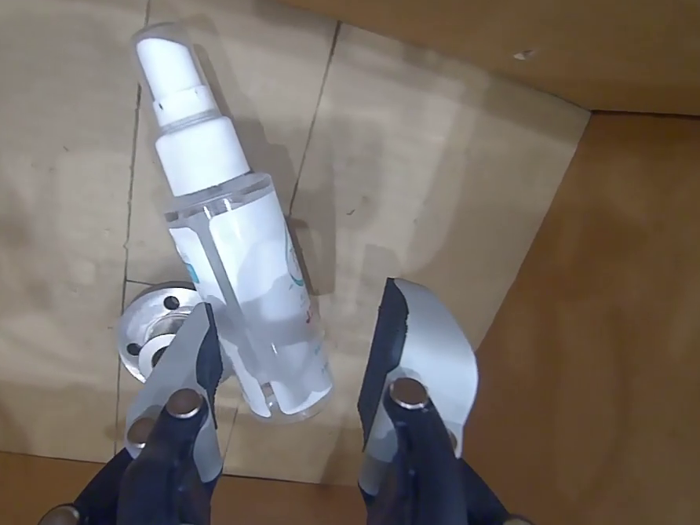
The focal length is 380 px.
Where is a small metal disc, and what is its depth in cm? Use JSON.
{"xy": [147, 327], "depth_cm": 16.6}
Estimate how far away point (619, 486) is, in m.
0.121
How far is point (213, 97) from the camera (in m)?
0.123
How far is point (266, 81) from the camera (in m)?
0.134
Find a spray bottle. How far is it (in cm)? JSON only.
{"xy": [250, 281], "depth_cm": 12.5}
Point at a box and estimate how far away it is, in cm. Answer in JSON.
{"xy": [675, 227], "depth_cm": 11.4}
